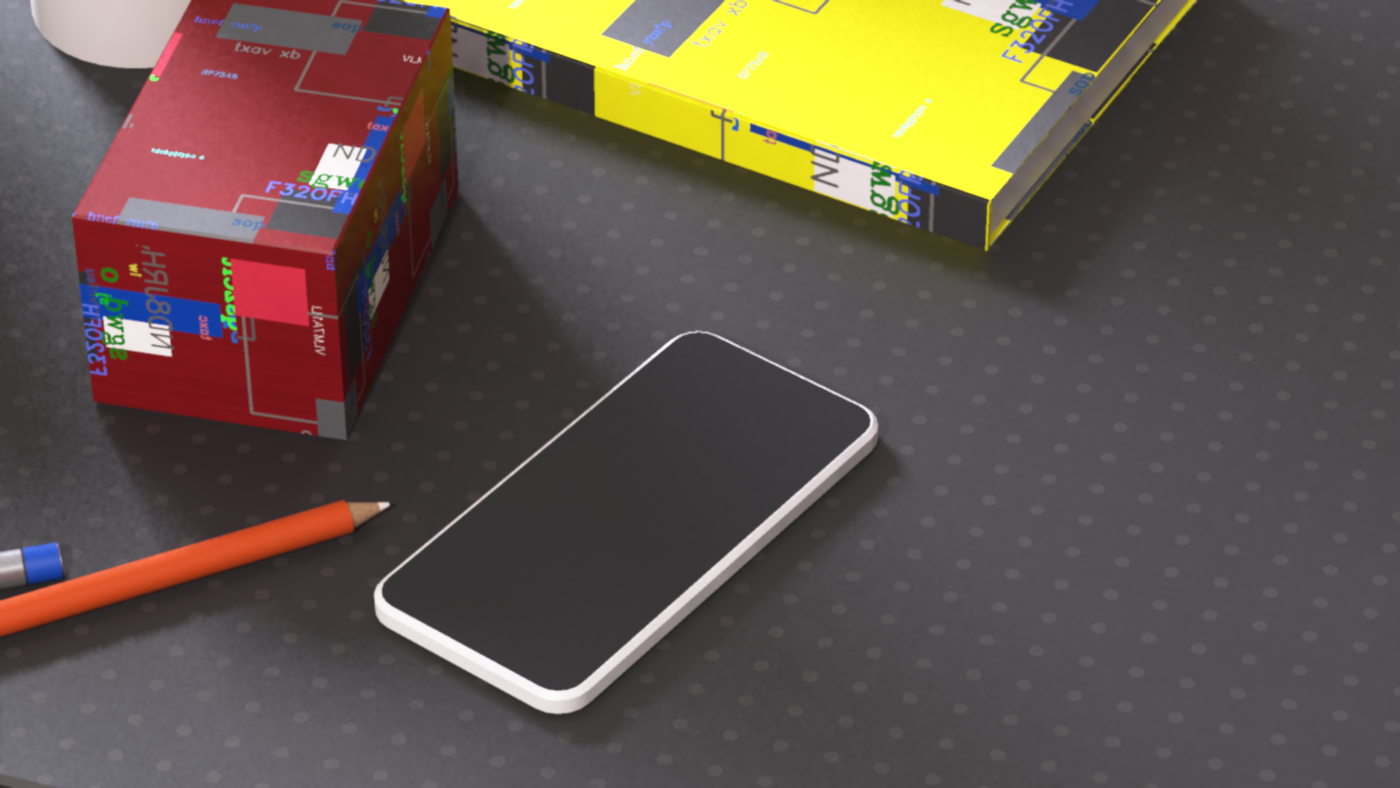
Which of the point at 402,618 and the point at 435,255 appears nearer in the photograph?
the point at 402,618

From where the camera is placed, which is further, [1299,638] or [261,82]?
[261,82]

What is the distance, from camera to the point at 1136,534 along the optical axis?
4.179 feet

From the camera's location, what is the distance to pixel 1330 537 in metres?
1.273

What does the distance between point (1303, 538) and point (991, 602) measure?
9.4 centimetres

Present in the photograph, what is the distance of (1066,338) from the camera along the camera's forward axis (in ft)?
4.398

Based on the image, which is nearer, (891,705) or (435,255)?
(891,705)

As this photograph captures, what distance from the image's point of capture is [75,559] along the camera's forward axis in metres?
1.267

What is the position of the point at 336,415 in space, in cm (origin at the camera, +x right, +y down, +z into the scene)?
(-10.5, 0.6, 129.9)

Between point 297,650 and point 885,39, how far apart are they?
1.025 ft

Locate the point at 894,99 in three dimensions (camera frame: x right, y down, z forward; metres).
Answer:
(0.061, -0.092, 1.400)

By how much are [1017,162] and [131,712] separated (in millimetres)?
336

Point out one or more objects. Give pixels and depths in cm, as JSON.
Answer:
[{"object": "phone", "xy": [625, 521], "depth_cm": 126.6}]

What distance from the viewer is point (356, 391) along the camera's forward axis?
1.308 m

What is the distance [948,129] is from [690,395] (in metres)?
0.140

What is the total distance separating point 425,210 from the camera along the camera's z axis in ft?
4.455

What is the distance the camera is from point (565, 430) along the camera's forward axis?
129.7 centimetres

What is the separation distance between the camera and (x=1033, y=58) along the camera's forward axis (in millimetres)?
1417
